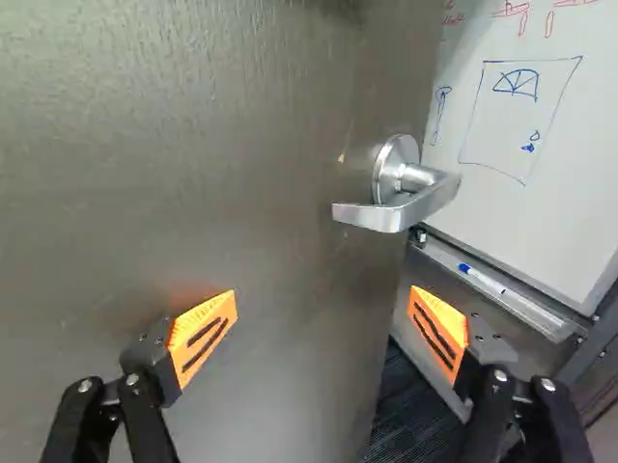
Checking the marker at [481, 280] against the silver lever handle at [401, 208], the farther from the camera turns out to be the marker.
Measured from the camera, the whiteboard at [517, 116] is 18 inches away.
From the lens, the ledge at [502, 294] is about 21 inches away.
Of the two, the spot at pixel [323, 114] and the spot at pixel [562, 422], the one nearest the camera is the spot at pixel [562, 422].
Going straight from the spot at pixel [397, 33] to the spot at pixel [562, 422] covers 11 inches.
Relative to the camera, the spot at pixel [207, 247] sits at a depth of 6 inches.
